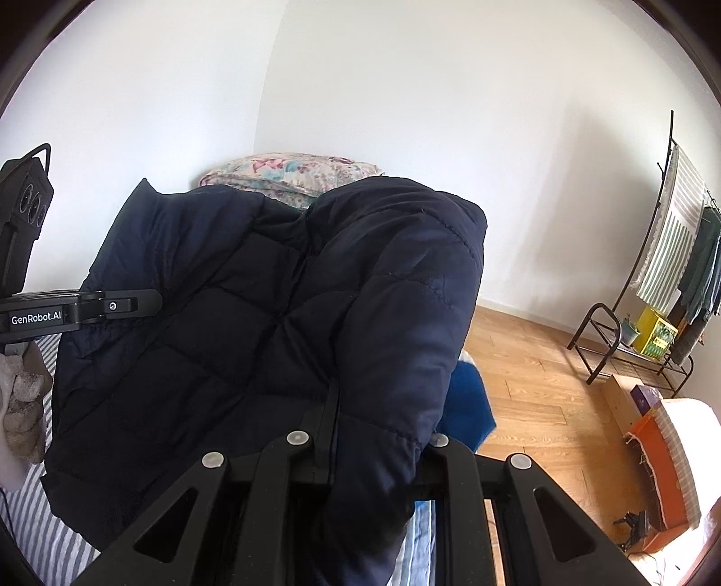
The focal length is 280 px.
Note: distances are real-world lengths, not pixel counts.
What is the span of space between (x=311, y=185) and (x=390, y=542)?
97.2 centimetres

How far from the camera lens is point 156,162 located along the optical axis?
652 mm

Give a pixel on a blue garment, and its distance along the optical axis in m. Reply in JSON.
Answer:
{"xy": [464, 410], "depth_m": 0.320}

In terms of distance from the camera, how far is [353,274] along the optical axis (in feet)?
0.495

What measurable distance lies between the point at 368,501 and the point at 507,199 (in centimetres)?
152.6

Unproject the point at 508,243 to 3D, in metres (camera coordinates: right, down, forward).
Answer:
(0.815, -0.389, 1.338)

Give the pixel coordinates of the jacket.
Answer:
(235,315)

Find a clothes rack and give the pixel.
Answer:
(615, 340)

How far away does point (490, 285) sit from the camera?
4.876ft

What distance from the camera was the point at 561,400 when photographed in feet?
3.188

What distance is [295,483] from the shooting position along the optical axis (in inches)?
2.64

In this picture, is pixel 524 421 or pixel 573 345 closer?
pixel 524 421

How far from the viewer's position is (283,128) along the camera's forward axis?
3.859 feet

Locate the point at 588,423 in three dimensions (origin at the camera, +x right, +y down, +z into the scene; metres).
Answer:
(1.026, 0.486, 0.864)

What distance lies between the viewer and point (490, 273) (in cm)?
144.9

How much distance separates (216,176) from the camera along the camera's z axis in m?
0.873

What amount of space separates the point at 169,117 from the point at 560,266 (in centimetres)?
201.8

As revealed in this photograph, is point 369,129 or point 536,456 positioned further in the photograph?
point 369,129

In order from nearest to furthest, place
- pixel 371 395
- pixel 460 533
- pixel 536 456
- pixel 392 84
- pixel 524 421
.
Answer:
pixel 460 533, pixel 371 395, pixel 536 456, pixel 524 421, pixel 392 84

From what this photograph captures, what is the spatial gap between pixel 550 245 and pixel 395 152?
100.1cm
